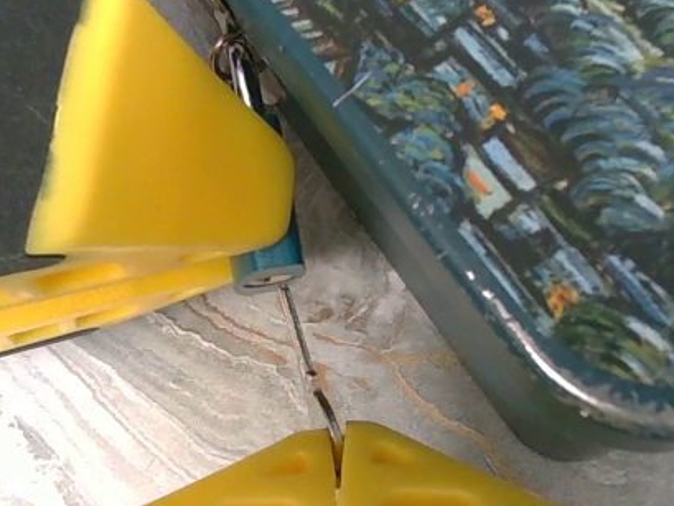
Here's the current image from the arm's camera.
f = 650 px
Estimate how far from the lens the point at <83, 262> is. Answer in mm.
73 millimetres
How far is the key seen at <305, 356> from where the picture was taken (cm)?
13.7 centimetres
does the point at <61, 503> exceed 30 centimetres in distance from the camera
no
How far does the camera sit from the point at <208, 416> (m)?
0.137 metres
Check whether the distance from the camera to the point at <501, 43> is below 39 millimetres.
no
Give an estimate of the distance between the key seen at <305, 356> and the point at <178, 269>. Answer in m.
0.041 metres
